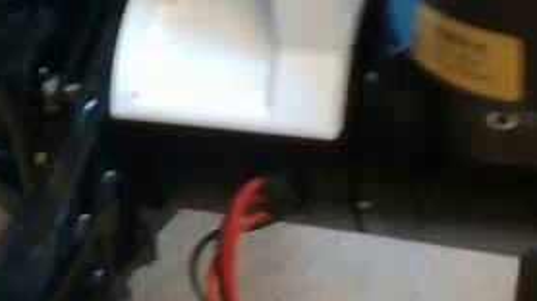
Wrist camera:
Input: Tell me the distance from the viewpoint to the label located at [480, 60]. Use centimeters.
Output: Close to 21.0 centimeters.
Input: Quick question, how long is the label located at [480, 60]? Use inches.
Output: About 0.8 inches, I think.
